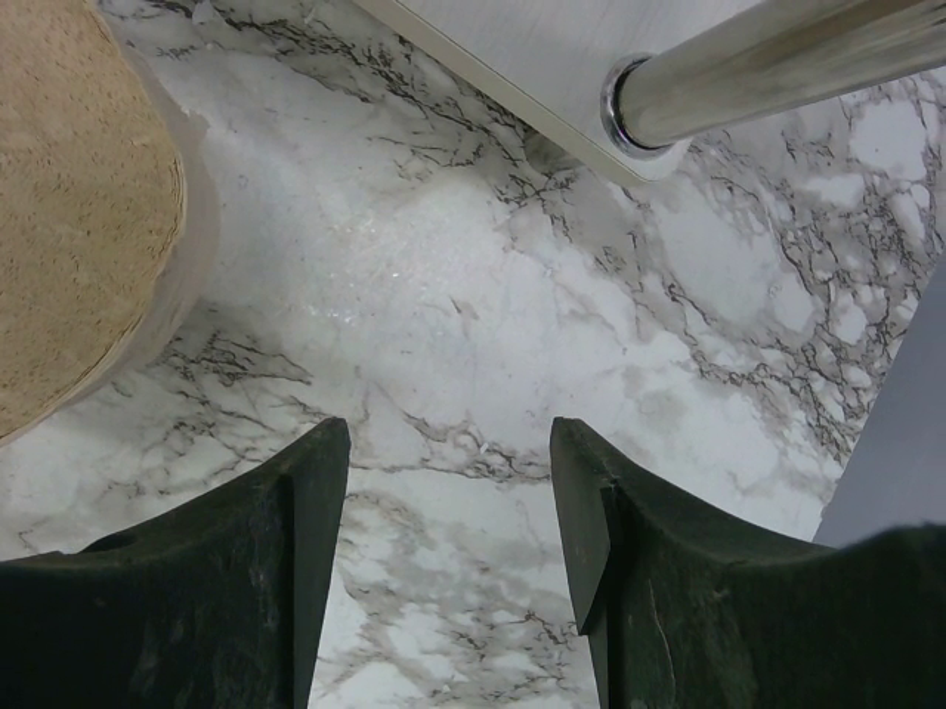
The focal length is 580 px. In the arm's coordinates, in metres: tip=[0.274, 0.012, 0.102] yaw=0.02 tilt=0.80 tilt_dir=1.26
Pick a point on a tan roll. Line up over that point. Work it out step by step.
Tan roll: pixel (107, 229)
Spot straight below the gripper: (384, 374)
Gap right in the image ≈ -0.069 m
Gap up in the image ≈ 0.047 m
Image right, in the arm's axes = (cos(yaw), sin(yaw)) = (cos(0.02), sin(0.02)) = (1.000, 0.020)
Image up, in the arm's axes = (-sin(yaw), cos(yaw)) = (-0.020, 1.000)
Move = gap right * image right + gap up * image up = -0.069 * (1.000, 0.020) + 0.047 * (-0.020, 1.000) = (-0.070, 0.046) m
Goal = tip + move = (0.274, 0.012) + (-0.070, 0.046) = (0.204, 0.058) m
Length of the move = sqrt((-0.070)^2 + 0.046^2) = 0.084 m
Lined up to begin with (within 0.02 m)? 0.084 >= 0.02, so no
